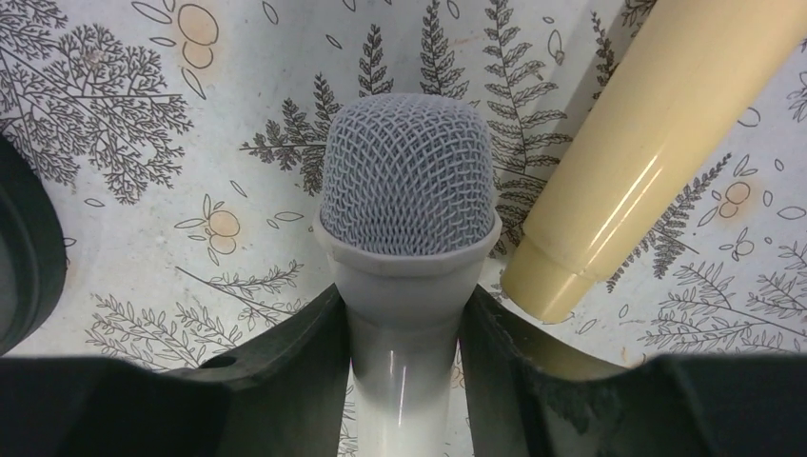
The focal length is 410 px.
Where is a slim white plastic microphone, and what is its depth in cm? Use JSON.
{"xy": [407, 224], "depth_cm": 9.4}
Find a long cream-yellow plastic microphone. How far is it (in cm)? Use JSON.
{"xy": [710, 48], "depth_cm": 9.4}
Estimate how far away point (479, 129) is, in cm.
10.0
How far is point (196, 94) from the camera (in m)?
0.12
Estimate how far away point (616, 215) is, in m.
0.11
